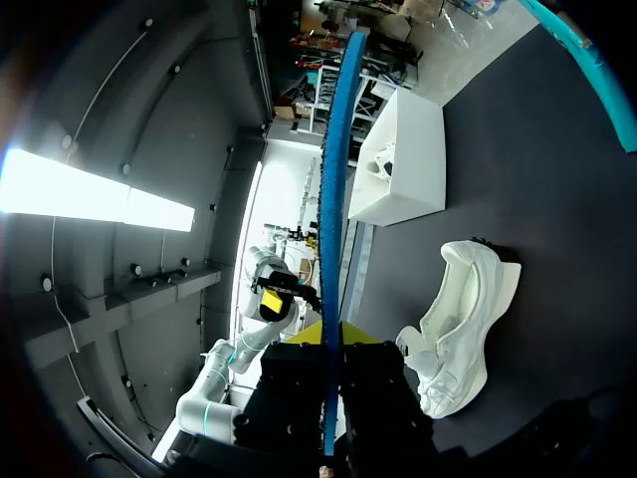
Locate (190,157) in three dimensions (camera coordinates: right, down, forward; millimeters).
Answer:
(-2529, -1545, 2836)

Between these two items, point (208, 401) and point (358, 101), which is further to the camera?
point (358, 101)

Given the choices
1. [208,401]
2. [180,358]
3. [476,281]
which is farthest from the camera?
[180,358]

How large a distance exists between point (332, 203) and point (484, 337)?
1.009ft

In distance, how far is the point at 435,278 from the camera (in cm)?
40.9

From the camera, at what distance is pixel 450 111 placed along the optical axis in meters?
0.392

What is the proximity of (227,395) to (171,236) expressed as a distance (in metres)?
4.704

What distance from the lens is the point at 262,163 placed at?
4612 mm

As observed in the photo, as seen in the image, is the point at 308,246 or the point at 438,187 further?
the point at 308,246

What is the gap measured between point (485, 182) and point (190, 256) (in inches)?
184.42

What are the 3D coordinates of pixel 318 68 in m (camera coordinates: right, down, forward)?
(-0.216, -2.654, 2.303)

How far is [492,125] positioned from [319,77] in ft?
10.934

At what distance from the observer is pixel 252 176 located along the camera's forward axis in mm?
4548

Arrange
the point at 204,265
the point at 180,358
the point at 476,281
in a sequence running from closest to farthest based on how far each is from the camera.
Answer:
the point at 476,281 → the point at 180,358 → the point at 204,265

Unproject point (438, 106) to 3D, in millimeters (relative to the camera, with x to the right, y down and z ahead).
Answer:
(286, -379, 424)

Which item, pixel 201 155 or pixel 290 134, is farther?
pixel 290 134

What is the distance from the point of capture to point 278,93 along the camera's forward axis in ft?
12.212

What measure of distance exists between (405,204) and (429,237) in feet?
0.329

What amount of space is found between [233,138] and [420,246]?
525.3cm

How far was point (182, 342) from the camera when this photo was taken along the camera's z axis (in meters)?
3.342

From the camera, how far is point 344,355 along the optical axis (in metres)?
0.081

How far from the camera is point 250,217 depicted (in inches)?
181.79

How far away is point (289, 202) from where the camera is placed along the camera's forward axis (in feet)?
15.234
